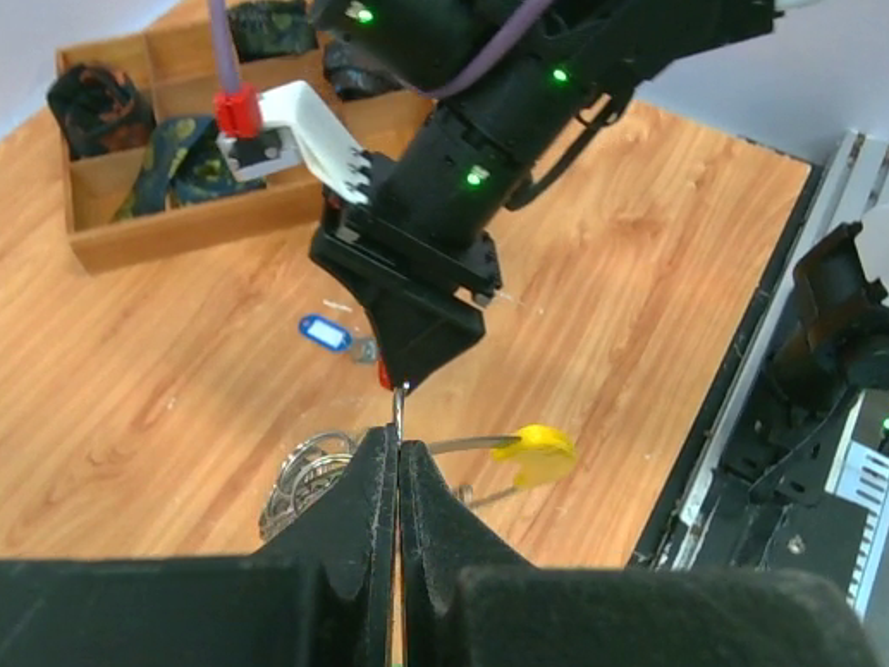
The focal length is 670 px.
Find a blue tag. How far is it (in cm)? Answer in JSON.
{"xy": [315, 327], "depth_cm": 55.8}
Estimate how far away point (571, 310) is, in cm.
56.7
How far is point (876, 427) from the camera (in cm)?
51.0
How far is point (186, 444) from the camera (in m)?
0.511
